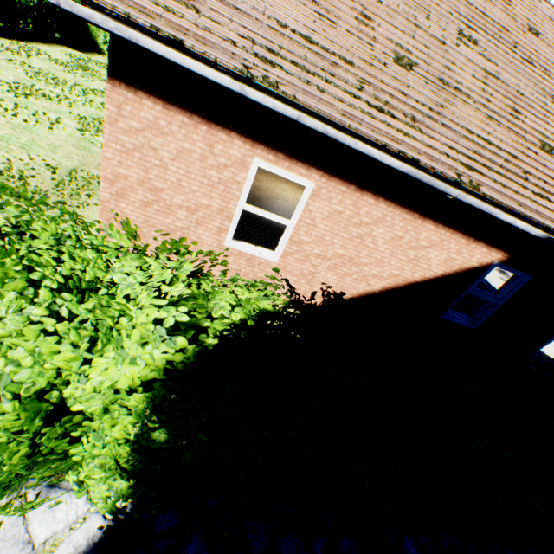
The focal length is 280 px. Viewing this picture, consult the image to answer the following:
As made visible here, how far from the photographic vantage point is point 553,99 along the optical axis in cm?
597

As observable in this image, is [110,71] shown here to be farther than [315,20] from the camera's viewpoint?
No

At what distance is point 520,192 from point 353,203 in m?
2.88

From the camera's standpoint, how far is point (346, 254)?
5211mm

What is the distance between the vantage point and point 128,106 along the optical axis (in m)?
3.76

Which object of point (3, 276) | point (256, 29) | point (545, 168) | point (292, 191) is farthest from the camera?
point (292, 191)

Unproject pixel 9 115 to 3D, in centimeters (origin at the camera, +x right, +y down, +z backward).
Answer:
(-764, -461, -790)

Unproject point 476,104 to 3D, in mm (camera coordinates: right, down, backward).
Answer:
(3557, -3078, -4938)

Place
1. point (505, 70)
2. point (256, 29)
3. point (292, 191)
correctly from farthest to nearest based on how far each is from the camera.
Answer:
1. point (292, 191)
2. point (505, 70)
3. point (256, 29)

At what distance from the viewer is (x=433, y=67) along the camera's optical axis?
4.77 metres

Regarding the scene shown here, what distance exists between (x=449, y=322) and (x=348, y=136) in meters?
4.87

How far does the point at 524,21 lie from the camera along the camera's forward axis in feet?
21.1

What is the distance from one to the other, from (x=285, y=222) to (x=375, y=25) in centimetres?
348

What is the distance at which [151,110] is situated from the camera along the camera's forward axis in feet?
12.5

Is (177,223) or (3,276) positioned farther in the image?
(177,223)

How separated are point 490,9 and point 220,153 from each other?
700 cm

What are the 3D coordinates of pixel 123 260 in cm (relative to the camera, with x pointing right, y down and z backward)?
(-111, -12, -200)

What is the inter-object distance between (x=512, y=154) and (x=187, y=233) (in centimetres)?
594

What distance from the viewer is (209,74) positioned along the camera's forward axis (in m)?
3.25

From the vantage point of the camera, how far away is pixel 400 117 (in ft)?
13.7

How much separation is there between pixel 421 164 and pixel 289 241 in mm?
2354

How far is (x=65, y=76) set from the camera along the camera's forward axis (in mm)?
13711

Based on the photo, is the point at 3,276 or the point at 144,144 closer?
the point at 3,276
